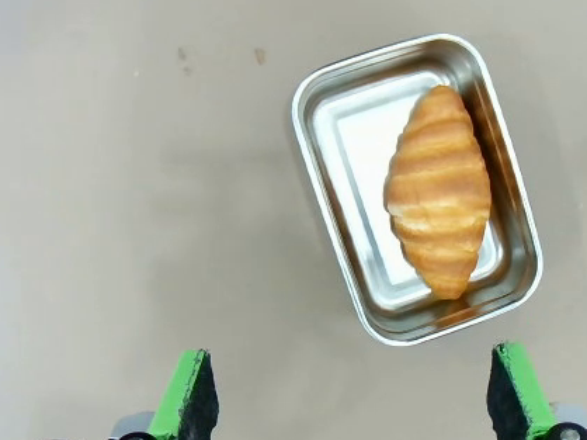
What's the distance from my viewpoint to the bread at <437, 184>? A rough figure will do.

32 cm

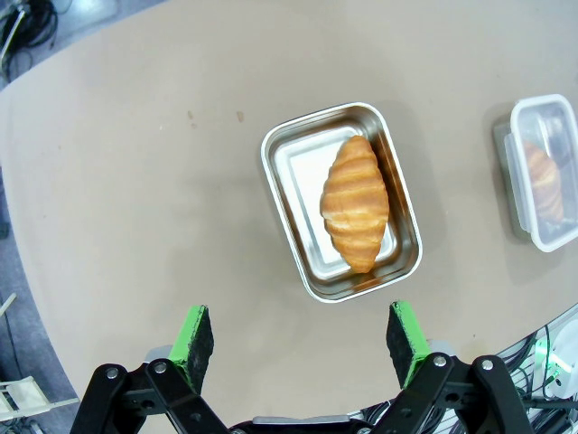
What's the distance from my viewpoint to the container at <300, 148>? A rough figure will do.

36 cm

